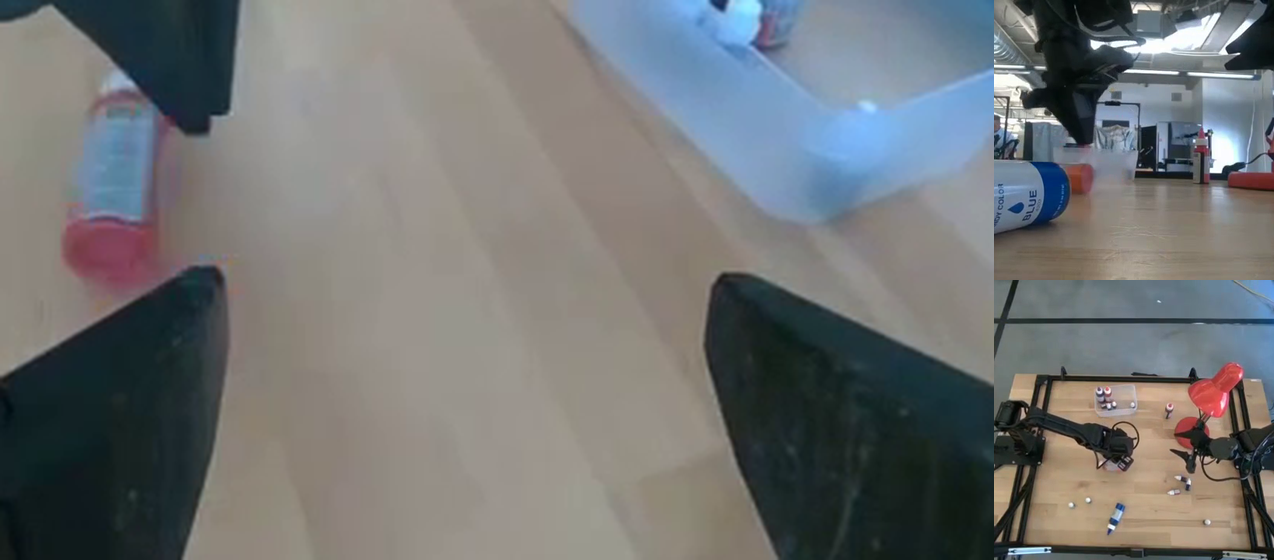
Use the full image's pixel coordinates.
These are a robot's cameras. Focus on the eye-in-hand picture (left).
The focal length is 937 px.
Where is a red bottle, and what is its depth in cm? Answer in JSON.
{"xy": [111, 195], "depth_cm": 35.1}
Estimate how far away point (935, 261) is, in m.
0.367
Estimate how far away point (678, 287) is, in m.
0.356
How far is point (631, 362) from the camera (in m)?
0.332
